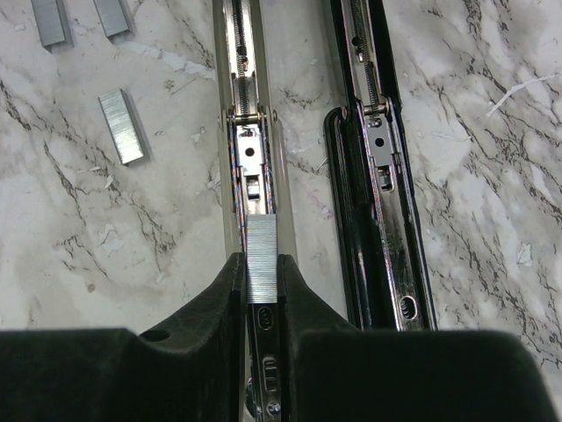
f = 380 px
In this picture, how far from the camera is point (104, 76)?
A. 19.5 cm
B. 10.7 cm
Answer: A
is point (64, 251) closer than 30 cm to the camera
A. No
B. Yes
Answer: B
Point (222, 189) and point (261, 287): which is further from the camera?
A. point (261, 287)
B. point (222, 189)
Answer: B
In this image, is point (198, 38) over 9 cm away from the camera?
A. No
B. Yes
Answer: B
